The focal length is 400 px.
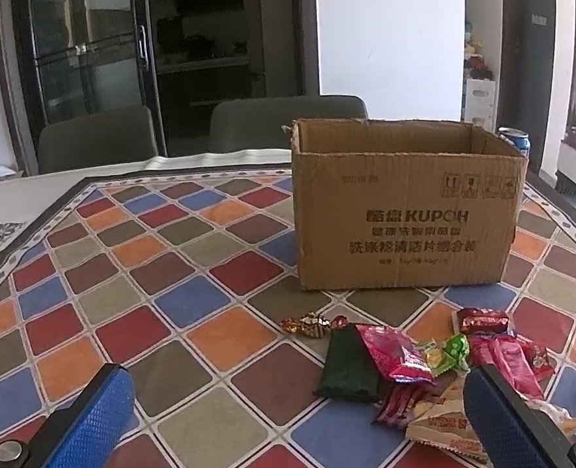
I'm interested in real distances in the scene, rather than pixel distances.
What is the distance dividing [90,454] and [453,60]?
5.611ft

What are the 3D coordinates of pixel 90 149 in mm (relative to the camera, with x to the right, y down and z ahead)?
(-539, -235, 982)

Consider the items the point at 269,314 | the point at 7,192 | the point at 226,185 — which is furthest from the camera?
the point at 7,192

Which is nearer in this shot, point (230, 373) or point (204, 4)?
point (230, 373)

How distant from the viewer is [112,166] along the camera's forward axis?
886mm

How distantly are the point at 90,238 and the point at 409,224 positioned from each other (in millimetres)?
462

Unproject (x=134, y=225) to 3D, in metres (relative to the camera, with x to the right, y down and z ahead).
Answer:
(-0.240, -0.015, 0.593)

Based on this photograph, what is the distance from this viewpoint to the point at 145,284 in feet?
1.48

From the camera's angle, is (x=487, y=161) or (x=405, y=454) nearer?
(x=405, y=454)

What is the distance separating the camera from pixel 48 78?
1.64 meters

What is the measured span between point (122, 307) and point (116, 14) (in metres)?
1.63

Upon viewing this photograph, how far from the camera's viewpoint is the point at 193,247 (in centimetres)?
51.9

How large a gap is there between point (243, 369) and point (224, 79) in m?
3.38

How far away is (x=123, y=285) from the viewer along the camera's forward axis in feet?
1.48

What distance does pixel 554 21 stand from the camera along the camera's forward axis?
2222 mm

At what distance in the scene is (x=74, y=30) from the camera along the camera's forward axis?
1523 mm

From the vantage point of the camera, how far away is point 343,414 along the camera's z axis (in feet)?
0.93

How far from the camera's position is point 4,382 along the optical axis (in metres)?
0.31

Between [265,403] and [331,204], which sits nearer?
[265,403]

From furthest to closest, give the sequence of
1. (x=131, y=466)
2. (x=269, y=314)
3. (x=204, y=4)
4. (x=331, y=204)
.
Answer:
1. (x=204, y=4)
2. (x=269, y=314)
3. (x=331, y=204)
4. (x=131, y=466)

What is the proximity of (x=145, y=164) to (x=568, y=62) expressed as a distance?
2.65 metres

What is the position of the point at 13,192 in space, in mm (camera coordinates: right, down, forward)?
(-685, -112, 828)

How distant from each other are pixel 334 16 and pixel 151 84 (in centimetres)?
83.3
